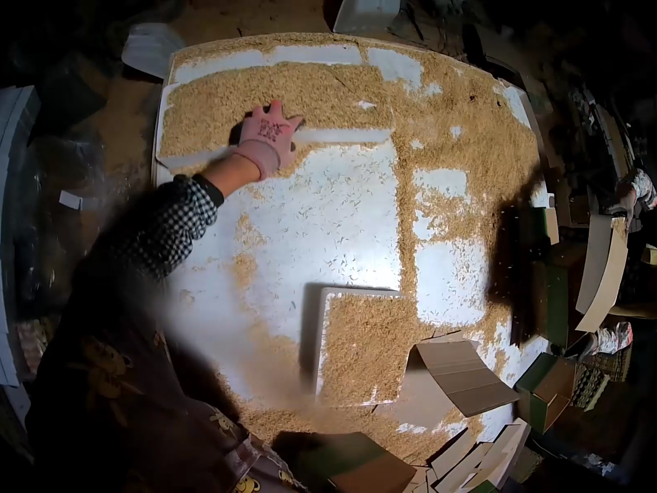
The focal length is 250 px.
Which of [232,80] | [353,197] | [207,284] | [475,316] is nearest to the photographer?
[232,80]

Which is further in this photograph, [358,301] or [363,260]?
[363,260]

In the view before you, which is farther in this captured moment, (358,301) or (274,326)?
(274,326)

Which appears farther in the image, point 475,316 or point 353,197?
point 475,316

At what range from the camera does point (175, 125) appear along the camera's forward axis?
1.195 feet

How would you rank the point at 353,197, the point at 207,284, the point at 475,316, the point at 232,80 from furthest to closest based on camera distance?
the point at 475,316, the point at 353,197, the point at 207,284, the point at 232,80

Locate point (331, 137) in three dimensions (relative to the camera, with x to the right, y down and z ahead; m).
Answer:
(0.007, -0.226, 0.490)

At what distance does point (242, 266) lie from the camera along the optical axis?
1.541 ft

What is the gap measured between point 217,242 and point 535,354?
1078 millimetres

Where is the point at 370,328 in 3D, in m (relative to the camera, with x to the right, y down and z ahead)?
(0.076, 0.148, 0.438)

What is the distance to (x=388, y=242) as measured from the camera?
0.523 m

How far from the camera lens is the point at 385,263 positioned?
0.522 metres

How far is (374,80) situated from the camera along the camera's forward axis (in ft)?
1.470

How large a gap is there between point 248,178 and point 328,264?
0.242 meters

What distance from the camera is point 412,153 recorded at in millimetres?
529

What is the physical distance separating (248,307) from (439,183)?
50.9cm

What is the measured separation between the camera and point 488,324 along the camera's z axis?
1.887 feet

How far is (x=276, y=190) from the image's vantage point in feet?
1.577

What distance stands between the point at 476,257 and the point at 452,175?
219 mm

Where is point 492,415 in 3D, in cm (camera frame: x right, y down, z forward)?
(57.7, 59.0, 58.7)

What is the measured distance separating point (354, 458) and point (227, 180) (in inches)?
21.35

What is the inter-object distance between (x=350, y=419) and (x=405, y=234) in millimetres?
436

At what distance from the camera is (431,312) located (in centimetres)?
54.2
